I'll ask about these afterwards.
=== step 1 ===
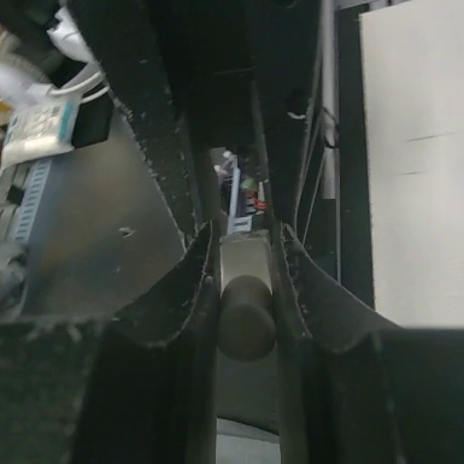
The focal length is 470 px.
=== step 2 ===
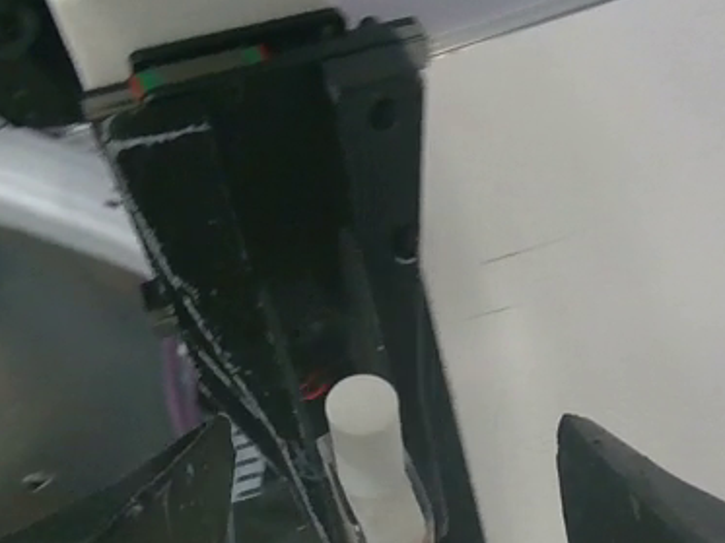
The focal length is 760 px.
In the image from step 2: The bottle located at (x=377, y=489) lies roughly 1.1 inches from the fingertips.
